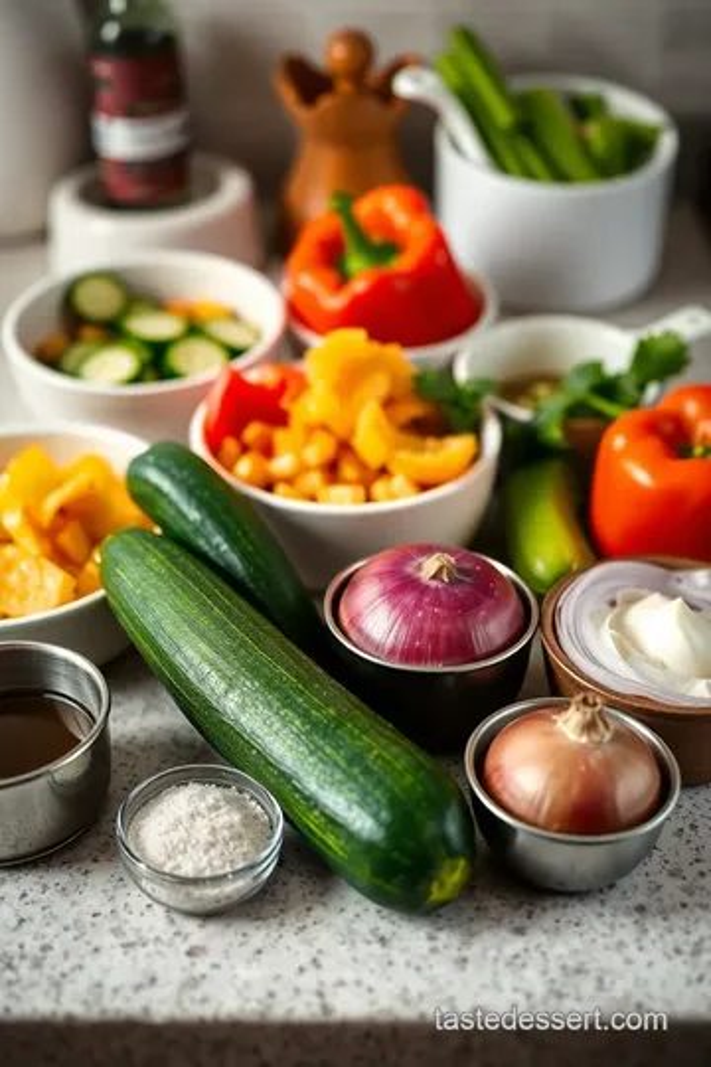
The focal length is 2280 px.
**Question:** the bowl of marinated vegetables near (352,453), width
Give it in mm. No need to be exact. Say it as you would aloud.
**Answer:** One hundred forty-two millimetres

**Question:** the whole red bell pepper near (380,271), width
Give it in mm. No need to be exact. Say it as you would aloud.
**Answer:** One hundred two millimetres

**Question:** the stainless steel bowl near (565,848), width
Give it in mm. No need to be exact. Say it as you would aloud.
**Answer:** Seventy-six millimetres

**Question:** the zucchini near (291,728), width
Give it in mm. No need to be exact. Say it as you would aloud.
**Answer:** Fifty millimetres

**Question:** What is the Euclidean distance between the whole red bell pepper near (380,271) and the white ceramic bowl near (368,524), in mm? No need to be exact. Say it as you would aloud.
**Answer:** One hundred eighty-seven millimetres

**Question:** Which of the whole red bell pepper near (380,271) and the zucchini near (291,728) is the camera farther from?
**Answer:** The whole red bell pepper

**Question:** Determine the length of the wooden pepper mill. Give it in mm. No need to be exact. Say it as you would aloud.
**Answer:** One hundred twenty-nine millimetres

